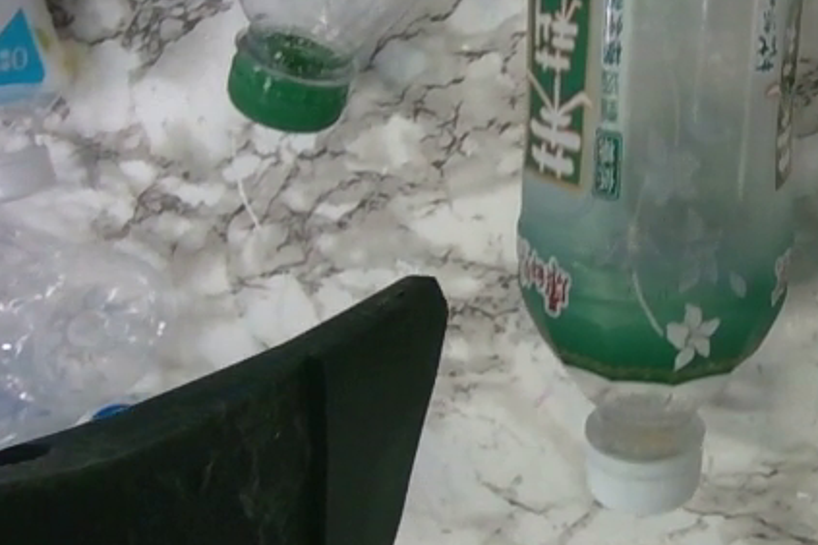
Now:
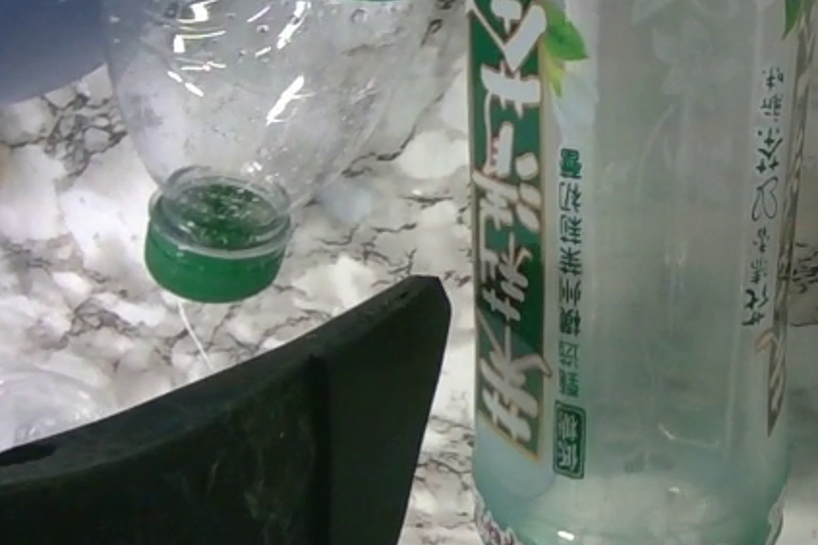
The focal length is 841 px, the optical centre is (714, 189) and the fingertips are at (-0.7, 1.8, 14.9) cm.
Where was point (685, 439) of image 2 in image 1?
[705, 167]
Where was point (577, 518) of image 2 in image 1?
[612, 238]
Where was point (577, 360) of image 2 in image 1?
[617, 88]
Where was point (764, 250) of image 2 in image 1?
[773, 4]
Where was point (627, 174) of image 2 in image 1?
out of view
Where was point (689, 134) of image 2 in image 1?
out of view
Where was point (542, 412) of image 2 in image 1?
[584, 144]
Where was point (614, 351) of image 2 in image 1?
[648, 81]
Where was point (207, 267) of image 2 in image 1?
[284, 94]
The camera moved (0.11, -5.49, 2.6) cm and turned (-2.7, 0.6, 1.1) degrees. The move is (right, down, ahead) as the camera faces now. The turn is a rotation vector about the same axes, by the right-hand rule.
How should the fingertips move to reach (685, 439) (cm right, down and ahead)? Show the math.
Match in image 1: (705, 167)
Lens distortion: small
Without the rotation = (705, 167) rotated by (2.7, -0.6, -1.1) degrees = (695, 128)
Parallax in y = 128 - 439 = -311 px
Pixels from centre = 128 - 189 = -61 px
Depth = (focal length × move down - pixels from centre × move ahead) / parallax = (841 × (-5.49) - (-61) × 2.6) / (-311) = (-4617.09 - (-158.6)) / (-311) = -4458.49 / (-311) = 14.3 cm
Right of the camera = (x - centre x) × depth / focal length = (685 - 714) × 14.3 / 841 = -0.5 cm
Down from the camera = (y - centre y) × depth / focal length = (439 - 189) × 14.3 / 841 = 4.3 cm
Offset = (right, down, depth) - fingertips = (-0.5, 4.3, 14.3) - (-0.7, 1.8, 14.9) = (0.2, 2.5, -0.6) cm
Is that point where the fingertips would close? maybe
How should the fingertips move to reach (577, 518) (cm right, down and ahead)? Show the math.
Match in image 1: (612, 238)
Lens distortion: small
Without the rotation = (612, 238) rotated by (2.7, -0.6, -1.1) degrees = (604, 200)
Parallax in y = 200 - 518 = -318 px
Pixels from centre = 200 - 189 = 11 px
Depth = (focal length × move down - pixels from centre × move ahead) / parallax = (841 × (-5.49) - 11 × 2.6) / (-318) = (-4617.09 - 28.6) / (-318) = -4645.69 / (-318) = 14.6 cm
Right of the camera = (x - centre x) × depth / focal length = (577 - 714) × 14.6 / 841 = -2.4 cm
Down from the camera = (y - centre y) × depth / focal length = (518 - 189) × 14.6 / 841 = 5.7 cm
Offset = (right, down, depth) - fingertips = (-2.4, 5.7, 14.6) - (-0.7, 1.8, 14.9) = (-1.7, 3.9, -0.3) cm
Is that point where the fingertips would close? no
